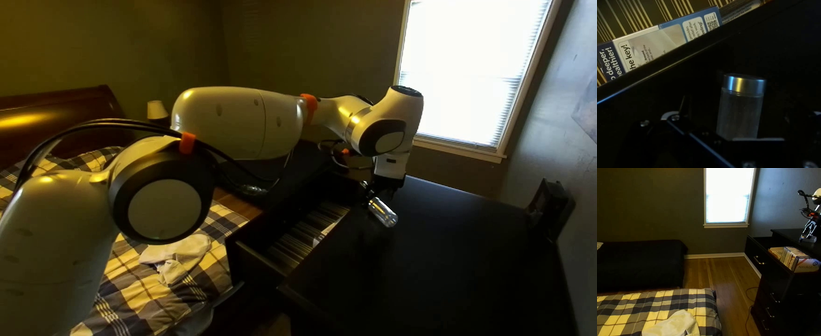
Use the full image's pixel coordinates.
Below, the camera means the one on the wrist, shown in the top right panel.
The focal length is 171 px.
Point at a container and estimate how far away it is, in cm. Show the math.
Pixel: (741, 112)
Edge pixels: (719, 104), (761, 111)
Size in the image = sqrt((761 - 719)^2 + (111 - 104)^2) = 43 px
Real size: about 4.1 cm
Depth = focal length * real size / size in the image = 171 * 4.1 / 43 = 16.3 cm
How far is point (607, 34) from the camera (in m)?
0.355
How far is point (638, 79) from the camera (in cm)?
18.8
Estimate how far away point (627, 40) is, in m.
0.234
